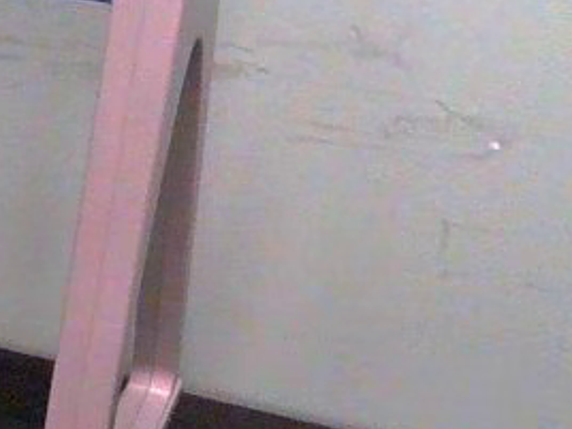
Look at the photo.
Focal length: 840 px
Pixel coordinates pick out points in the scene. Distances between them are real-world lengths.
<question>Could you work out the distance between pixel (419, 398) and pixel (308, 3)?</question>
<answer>19.3 cm</answer>
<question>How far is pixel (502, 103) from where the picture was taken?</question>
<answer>37.8 cm</answer>
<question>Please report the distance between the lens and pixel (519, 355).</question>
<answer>41.1 cm</answer>
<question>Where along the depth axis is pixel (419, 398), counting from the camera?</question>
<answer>42.1 cm</answer>
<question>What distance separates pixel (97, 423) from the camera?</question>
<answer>25.8 cm</answer>
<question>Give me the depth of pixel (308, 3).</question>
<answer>37.2 cm</answer>
